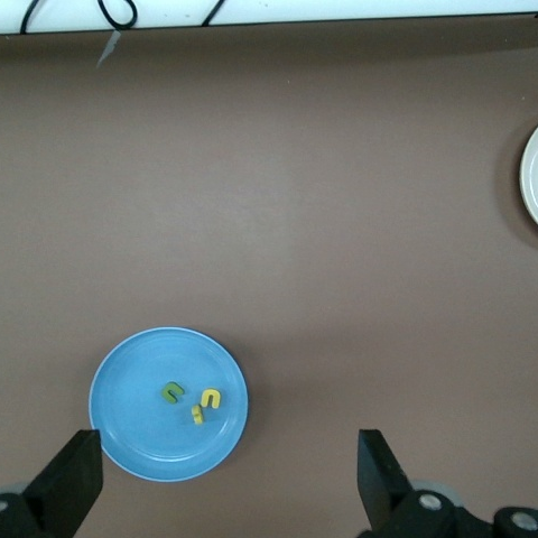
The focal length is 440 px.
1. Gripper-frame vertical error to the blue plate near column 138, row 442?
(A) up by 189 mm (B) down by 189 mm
B
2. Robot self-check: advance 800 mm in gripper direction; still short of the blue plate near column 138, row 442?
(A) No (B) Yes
A
